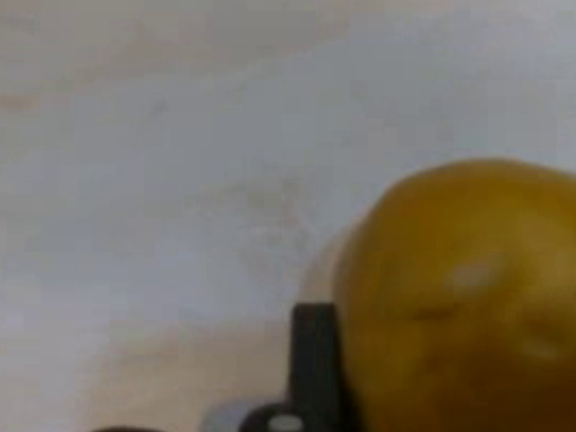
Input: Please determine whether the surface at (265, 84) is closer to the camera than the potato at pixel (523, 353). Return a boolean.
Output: False
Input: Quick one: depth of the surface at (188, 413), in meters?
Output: 0.256 m.
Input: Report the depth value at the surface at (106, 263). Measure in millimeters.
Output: 260 mm.
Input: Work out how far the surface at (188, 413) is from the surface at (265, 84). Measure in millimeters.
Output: 67 mm.
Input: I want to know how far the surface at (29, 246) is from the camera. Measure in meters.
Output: 0.261 m.
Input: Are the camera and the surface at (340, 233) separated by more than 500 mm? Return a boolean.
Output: False
